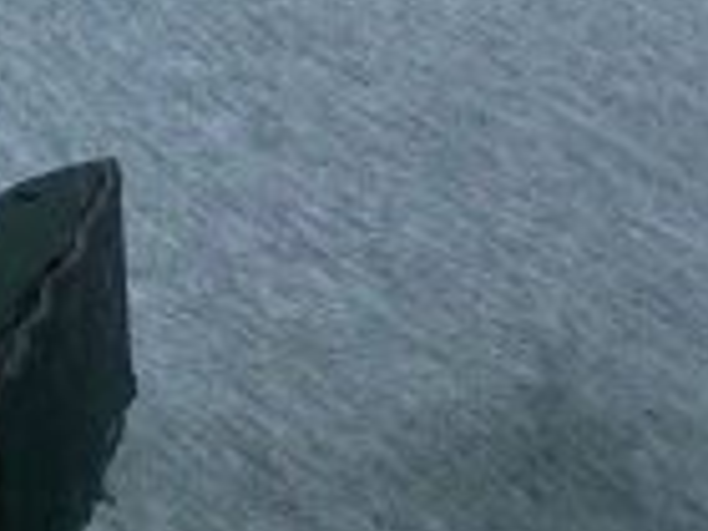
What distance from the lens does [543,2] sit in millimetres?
154

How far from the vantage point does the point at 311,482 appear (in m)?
0.125

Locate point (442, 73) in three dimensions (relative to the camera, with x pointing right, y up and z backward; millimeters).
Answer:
(12, 26, -148)

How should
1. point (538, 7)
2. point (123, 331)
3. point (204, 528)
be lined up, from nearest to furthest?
1. point (123, 331)
2. point (204, 528)
3. point (538, 7)

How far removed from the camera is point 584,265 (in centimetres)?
13.9

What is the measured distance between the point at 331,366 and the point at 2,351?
65 millimetres

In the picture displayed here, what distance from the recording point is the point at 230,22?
0.147m

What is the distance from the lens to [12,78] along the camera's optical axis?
0.140 m

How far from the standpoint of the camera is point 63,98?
140 millimetres

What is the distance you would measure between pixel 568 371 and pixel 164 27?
6.9 centimetres

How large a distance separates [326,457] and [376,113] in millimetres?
46

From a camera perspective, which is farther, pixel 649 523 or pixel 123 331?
pixel 649 523

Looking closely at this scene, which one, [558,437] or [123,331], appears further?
[558,437]

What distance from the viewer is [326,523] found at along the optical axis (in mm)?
124

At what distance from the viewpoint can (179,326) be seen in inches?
5.16

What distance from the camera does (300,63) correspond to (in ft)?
0.480

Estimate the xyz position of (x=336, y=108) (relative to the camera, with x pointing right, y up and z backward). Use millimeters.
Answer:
(-2, 21, -144)

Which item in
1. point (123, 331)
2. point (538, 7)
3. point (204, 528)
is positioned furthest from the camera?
point (538, 7)

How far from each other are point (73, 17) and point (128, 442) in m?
0.057

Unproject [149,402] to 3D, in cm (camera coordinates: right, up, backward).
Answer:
(-2.3, -1.5, -12.7)

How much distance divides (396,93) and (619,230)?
0.034 metres

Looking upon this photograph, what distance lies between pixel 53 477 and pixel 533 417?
0.068 metres
